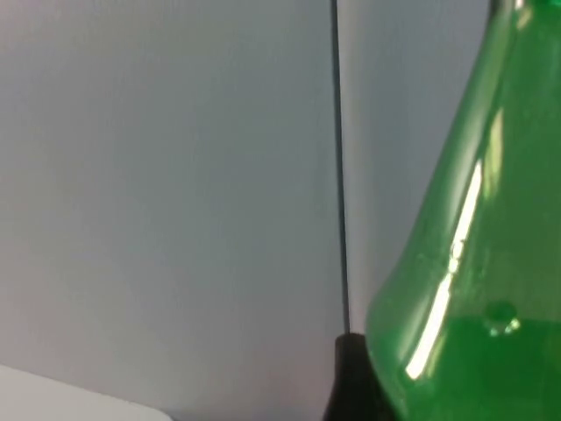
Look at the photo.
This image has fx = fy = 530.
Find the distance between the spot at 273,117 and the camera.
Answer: 10.1 inches.
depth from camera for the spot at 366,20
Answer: 8.8 inches.
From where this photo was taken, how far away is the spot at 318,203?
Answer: 10.3 inches.
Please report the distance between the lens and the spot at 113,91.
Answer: 11.4 inches.
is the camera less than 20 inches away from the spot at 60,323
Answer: Yep.
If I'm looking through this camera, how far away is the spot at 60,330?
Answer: 15.0 inches.
